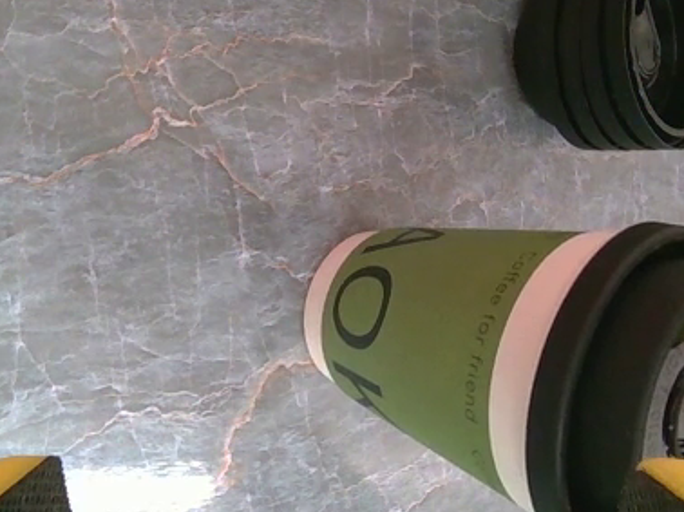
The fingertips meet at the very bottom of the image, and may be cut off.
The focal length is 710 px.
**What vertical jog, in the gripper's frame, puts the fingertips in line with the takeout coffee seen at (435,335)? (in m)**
down: 0.037 m

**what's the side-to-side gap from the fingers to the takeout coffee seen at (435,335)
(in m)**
right: 0.024 m

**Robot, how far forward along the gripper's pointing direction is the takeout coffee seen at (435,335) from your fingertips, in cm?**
9.1 cm

